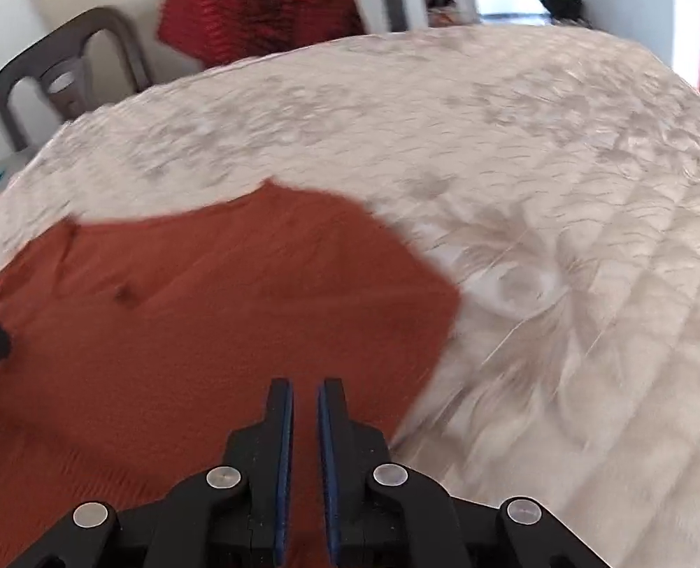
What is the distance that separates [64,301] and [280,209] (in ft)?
0.461

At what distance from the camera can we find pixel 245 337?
6.46 inches

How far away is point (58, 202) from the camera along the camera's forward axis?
34.1cm

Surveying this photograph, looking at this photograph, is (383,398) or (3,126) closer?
(383,398)

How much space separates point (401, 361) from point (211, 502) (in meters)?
0.090

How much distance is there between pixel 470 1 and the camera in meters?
2.296

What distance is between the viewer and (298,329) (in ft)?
0.527

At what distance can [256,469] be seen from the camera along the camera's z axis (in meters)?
0.078

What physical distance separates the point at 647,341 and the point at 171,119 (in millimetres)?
440

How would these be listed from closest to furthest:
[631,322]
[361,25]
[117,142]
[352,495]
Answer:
1. [352,495]
2. [631,322]
3. [117,142]
4. [361,25]

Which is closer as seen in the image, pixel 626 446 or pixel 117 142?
pixel 626 446

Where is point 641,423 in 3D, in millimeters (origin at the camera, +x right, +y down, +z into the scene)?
(101, 46, 117)

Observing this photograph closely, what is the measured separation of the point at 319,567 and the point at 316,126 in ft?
0.907

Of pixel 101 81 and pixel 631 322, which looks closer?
pixel 631 322

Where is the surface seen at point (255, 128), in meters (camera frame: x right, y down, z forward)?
(-0.073, -0.124, 0.322)

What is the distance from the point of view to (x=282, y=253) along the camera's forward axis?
195mm

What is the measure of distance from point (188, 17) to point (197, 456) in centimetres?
76.8

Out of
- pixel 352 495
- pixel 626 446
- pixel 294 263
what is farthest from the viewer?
pixel 294 263

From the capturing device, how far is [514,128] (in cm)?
24.5

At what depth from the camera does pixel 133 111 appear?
1.527 feet

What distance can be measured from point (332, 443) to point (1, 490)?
16.7 centimetres

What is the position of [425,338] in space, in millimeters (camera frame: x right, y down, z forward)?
(27, 19, 150)

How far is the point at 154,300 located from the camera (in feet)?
0.641
